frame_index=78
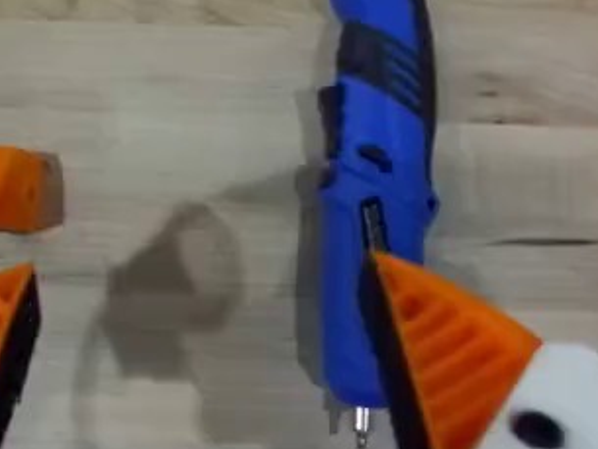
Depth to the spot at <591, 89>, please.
0.394 meters.

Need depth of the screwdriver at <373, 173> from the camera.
0.338 meters.

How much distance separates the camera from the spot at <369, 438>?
0.373 meters.

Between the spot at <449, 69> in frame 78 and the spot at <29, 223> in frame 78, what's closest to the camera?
The spot at <29, 223> in frame 78.

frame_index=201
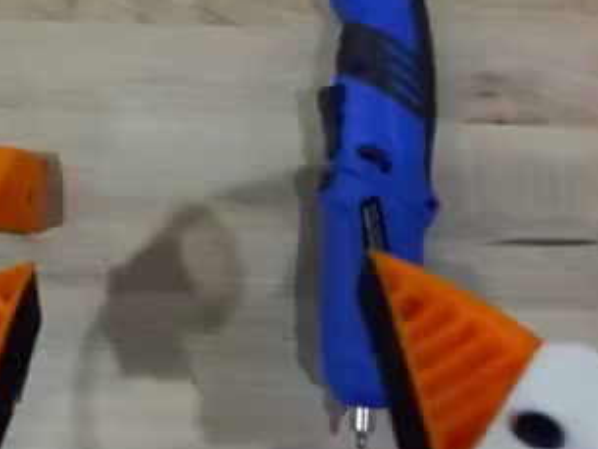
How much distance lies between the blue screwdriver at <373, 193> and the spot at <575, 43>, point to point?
0.143 meters.

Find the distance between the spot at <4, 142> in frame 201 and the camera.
0.356 meters.

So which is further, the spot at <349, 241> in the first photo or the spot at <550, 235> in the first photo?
The spot at <550, 235> in the first photo.

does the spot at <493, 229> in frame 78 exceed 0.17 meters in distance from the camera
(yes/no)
Yes.

